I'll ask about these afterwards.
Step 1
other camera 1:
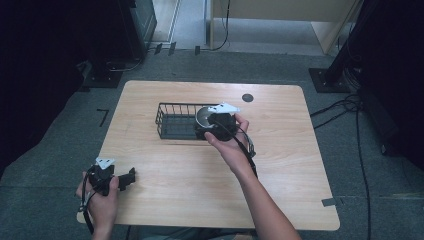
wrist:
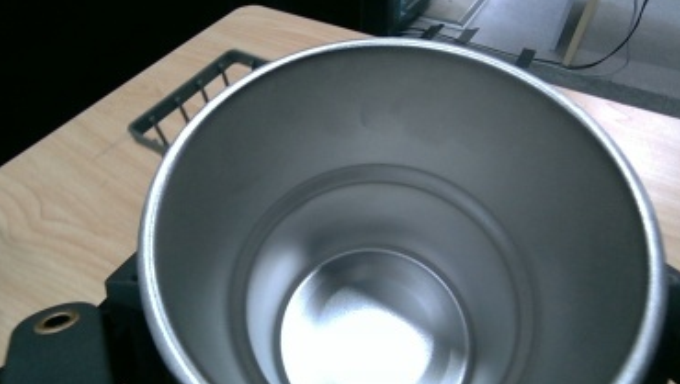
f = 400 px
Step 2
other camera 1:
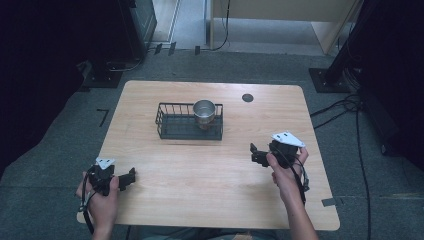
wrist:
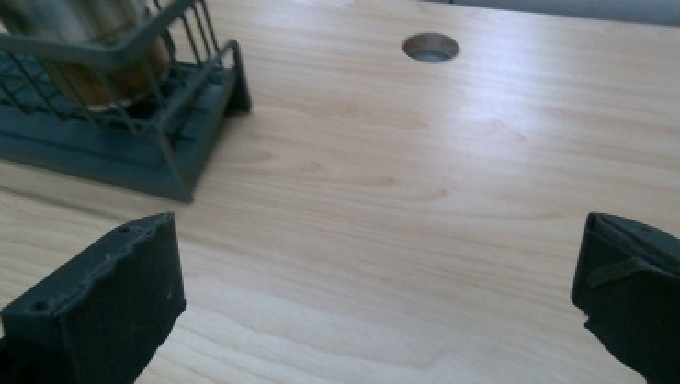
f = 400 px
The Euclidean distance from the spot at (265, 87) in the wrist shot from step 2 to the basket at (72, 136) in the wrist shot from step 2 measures 0.14 m.
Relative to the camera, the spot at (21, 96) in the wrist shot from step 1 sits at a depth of 0.85 m.
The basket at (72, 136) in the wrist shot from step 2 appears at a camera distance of 0.26 m.
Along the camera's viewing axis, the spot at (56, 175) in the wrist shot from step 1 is 0.35 m out.
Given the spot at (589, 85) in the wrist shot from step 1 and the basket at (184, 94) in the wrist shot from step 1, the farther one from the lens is the spot at (589, 85) in the wrist shot from step 1.
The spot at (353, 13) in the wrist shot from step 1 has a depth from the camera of 1.37 m.
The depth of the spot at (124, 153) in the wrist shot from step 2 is 0.25 m.
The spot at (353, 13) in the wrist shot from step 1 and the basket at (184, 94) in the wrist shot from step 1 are 1.26 m apart.
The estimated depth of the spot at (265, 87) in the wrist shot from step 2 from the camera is 0.32 m.
